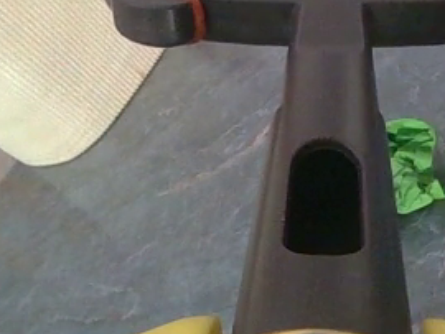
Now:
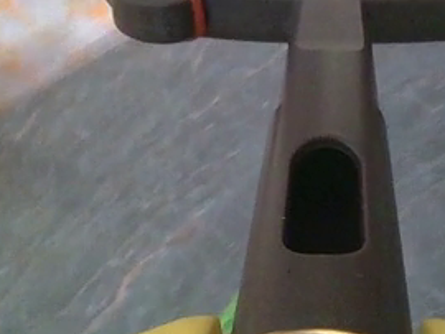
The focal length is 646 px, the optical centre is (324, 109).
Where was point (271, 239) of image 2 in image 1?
on the gripper
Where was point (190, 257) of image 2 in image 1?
hidden
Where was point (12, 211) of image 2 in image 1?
[192, 63]
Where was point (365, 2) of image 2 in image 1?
moved
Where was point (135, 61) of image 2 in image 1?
out of view
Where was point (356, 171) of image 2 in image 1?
on the gripper
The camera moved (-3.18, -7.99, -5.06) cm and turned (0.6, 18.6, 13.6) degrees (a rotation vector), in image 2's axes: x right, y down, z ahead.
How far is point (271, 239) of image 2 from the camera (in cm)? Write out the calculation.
Match in image 1: it moves with the camera, so can't triangulate
Depth by eye ≈ 9.2 cm
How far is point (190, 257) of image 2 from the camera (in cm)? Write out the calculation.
Match in image 1: hidden, so can't triangulate
Depth by eye ≈ 44.2 cm
